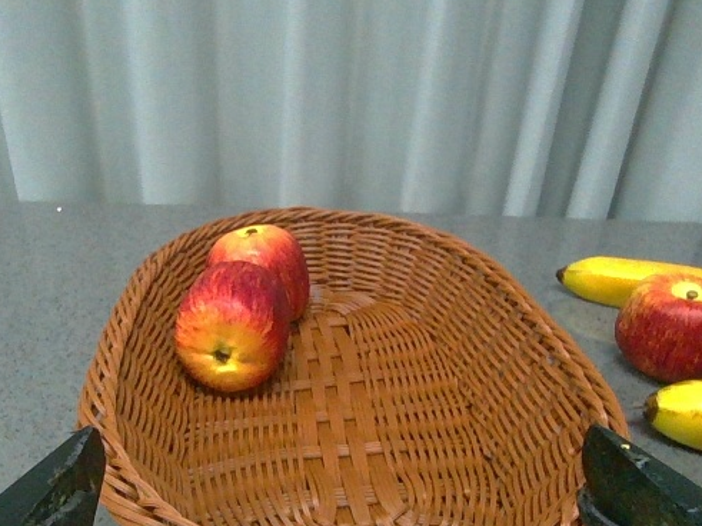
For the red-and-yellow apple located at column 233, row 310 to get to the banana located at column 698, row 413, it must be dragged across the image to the right.
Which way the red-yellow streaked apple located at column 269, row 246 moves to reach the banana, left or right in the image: right.
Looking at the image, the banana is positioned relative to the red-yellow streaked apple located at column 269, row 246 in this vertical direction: down.
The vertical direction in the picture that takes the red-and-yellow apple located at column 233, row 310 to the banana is down.
